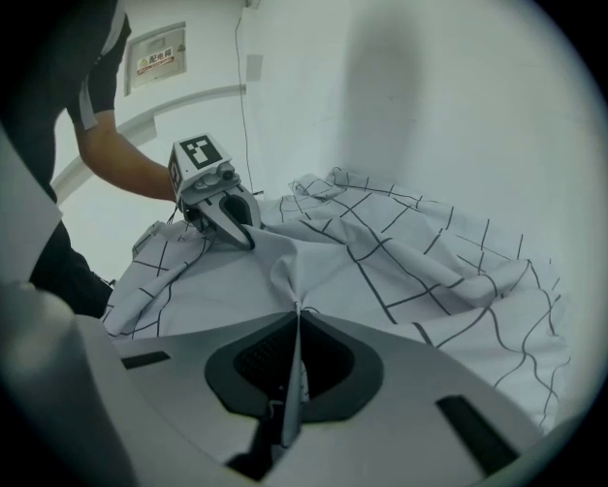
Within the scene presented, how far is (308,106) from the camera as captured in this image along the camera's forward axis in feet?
1.393

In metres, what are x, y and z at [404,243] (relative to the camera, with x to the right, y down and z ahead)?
(0.137, -0.001, 0.177)

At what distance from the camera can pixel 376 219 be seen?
22.1 centimetres

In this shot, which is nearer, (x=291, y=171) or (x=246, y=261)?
(x=246, y=261)

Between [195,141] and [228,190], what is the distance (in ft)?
0.317

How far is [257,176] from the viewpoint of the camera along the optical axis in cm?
102.4

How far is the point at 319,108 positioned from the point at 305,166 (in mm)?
237

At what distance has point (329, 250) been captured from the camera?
0.625 ft

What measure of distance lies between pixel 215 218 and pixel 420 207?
0.360 m

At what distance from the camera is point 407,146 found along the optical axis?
0.238 m

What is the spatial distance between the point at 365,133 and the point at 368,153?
55 millimetres

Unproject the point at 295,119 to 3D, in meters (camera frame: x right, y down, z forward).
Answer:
(-0.037, -0.532, 0.520)

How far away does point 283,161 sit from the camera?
2.406 feet

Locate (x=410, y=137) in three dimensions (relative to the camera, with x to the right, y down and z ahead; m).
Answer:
(0.220, -0.219, 0.224)

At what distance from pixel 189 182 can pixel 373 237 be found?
274 mm

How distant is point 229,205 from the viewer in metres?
0.234

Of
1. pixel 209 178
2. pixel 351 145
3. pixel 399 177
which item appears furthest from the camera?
pixel 351 145

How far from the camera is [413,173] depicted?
253mm

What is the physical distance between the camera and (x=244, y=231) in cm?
20.9

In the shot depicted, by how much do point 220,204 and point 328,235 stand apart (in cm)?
17.3

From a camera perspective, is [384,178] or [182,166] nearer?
[182,166]

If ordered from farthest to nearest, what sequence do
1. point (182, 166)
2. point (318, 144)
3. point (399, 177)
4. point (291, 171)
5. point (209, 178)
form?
1. point (291, 171)
2. point (318, 144)
3. point (399, 177)
4. point (209, 178)
5. point (182, 166)

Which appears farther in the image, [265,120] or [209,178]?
[265,120]
